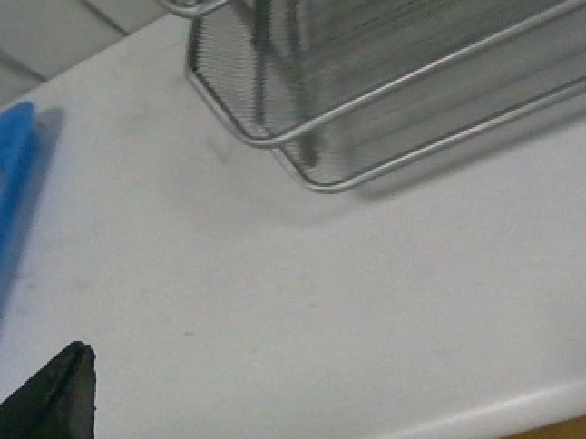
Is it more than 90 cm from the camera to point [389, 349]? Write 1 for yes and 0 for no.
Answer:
0
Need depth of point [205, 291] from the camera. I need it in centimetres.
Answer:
Roughly 45.8 cm from the viewpoint.
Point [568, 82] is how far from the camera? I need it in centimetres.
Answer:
About 39.0 cm.
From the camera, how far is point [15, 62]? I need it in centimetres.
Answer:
I'd estimate 74.1 cm.
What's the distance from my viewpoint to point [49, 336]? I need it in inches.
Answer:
I'd estimate 20.4 in.
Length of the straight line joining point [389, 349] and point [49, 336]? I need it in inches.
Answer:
I get 10.7 in.
